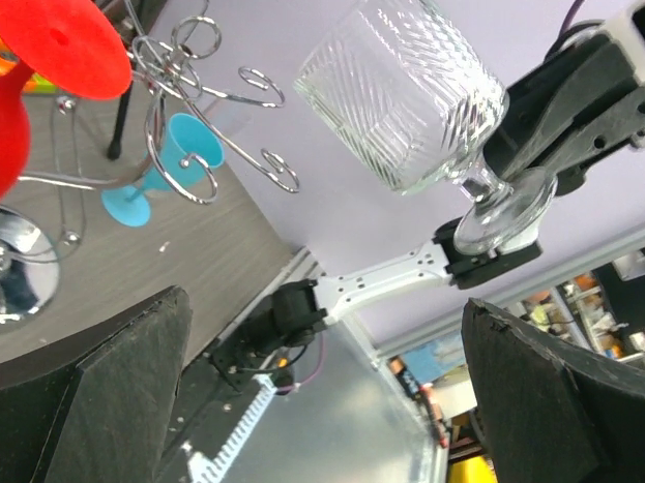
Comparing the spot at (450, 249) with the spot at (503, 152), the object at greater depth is the spot at (450, 249).
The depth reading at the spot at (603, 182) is 76.2 centimetres.
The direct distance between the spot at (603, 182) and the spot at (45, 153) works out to 87.1 centimetres.
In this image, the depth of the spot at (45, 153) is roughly 59.6 centimetres.
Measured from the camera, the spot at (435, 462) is 96.4 centimetres away.
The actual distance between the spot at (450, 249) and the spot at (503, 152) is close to 40.2 centimetres.
